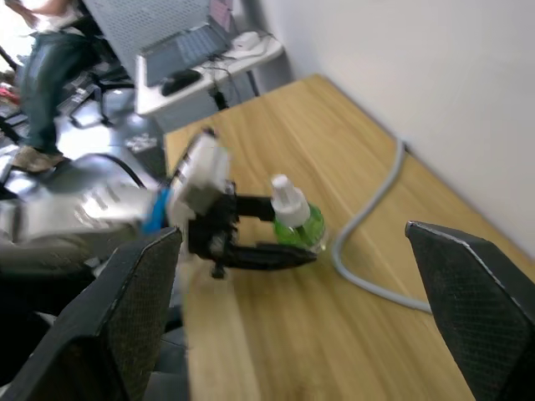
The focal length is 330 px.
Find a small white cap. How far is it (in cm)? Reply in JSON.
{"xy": [288, 200], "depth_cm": 30.0}
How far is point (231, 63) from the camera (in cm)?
85.7
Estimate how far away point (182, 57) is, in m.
0.987
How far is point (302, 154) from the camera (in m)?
0.442
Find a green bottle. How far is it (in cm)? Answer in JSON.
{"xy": [299, 223], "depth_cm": 31.4}
